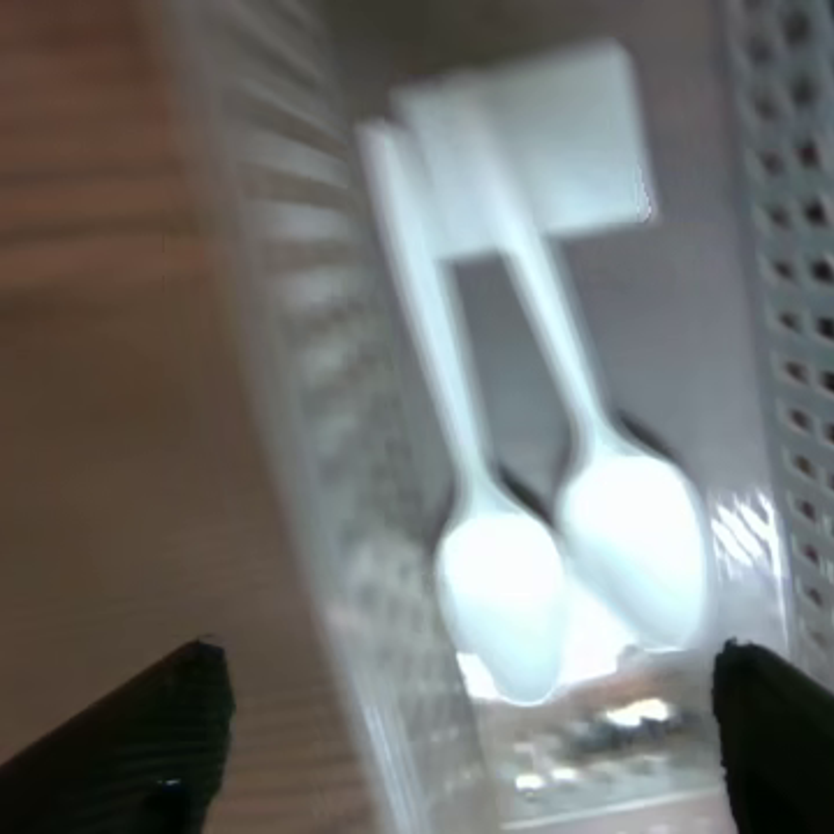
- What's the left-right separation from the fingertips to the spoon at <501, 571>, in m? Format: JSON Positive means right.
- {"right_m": 0.012}
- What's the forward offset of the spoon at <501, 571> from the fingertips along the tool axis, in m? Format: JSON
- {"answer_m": 0.116}
